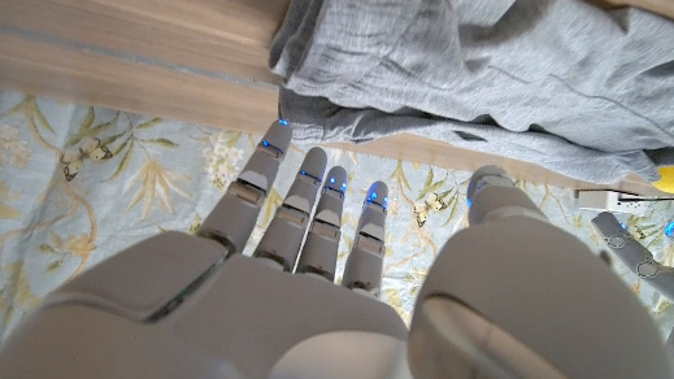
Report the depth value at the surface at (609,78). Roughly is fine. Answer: around 0.20 m
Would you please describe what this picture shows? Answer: A grey robotic hand with small blue lights on its fingers reaches over a floral and butterfly patterned surface toward a rumpled grey cloth lying on a wooden surface.
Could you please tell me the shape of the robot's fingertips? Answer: Rounded
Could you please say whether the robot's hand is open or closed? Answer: The hand is open, with its fingers extended.
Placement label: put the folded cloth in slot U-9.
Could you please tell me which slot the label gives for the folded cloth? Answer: The label gives slot U-9 for the folded cloth.
